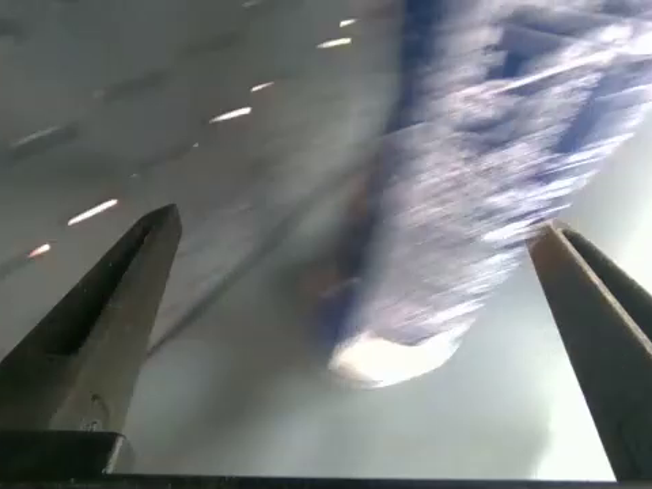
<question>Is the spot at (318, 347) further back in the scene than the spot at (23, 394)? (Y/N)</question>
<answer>Y</answer>
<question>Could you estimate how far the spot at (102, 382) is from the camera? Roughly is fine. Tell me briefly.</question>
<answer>Somewhere near 83 millimetres.</answer>
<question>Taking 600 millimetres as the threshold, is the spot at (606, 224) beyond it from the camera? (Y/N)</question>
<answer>N</answer>
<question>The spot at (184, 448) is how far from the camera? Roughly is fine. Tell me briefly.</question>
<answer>171 millimetres.</answer>
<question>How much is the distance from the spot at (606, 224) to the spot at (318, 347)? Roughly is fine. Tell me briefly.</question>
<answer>Straight line: 170 millimetres.</answer>
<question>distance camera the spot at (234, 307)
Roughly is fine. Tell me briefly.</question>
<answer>It's about 205 millimetres away.</answer>
